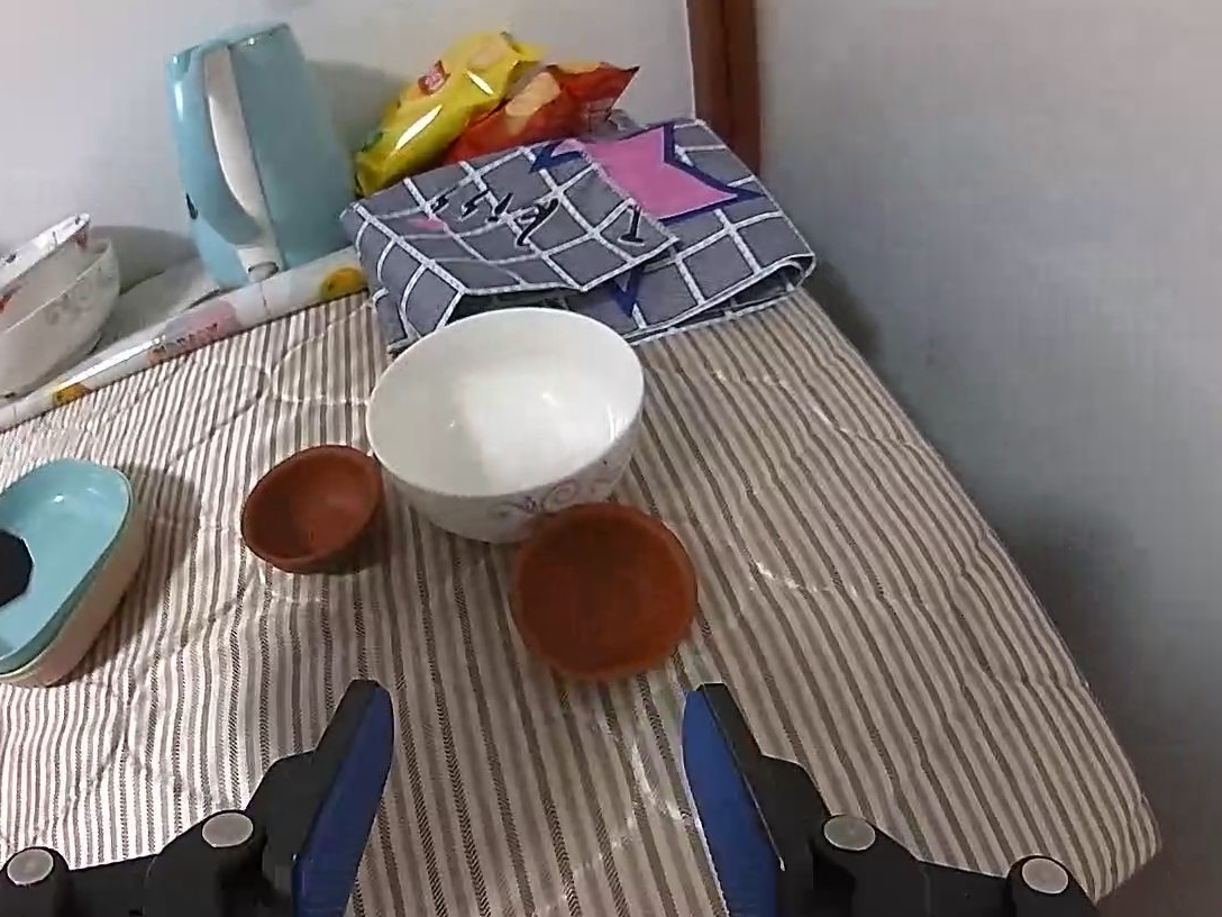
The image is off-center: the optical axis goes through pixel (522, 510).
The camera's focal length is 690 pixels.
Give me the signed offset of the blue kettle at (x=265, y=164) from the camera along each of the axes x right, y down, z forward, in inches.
(-7.8, -10.2, 16.9)
